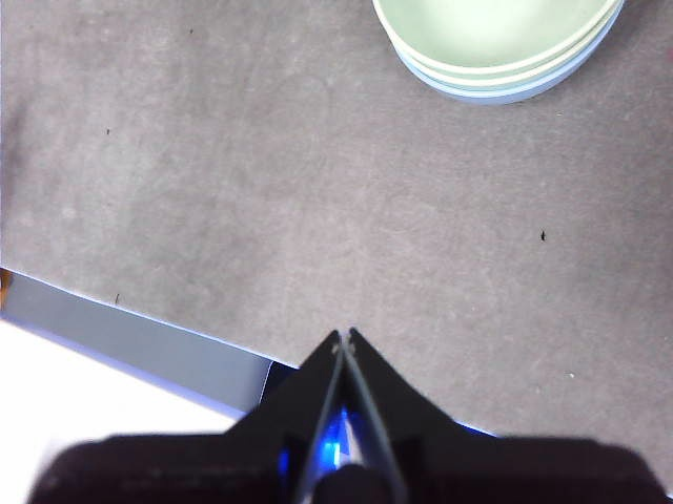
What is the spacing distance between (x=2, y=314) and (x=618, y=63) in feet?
1.863

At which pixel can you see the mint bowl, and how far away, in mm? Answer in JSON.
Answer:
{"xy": [494, 25], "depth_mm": 328}

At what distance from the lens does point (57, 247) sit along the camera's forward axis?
451mm

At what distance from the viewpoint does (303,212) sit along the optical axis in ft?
1.196

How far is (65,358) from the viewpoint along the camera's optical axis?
433 mm

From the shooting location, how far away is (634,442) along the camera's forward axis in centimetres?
27.1

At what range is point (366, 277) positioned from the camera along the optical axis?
34.0cm

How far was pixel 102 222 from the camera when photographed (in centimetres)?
43.5

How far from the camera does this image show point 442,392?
31.2 cm

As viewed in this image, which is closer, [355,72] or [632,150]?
[632,150]

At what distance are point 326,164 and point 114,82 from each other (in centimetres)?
24.3

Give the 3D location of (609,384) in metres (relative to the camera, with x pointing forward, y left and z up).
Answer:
(0.279, -0.155, -0.079)

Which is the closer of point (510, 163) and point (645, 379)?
point (645, 379)

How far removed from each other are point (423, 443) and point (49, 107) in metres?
0.547

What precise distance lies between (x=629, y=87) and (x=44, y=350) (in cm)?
51.7

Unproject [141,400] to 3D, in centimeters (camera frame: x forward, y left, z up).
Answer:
(39.8, 17.0, -12.6)

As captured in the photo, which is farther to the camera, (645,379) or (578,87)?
(578,87)

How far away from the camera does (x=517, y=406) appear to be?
295mm
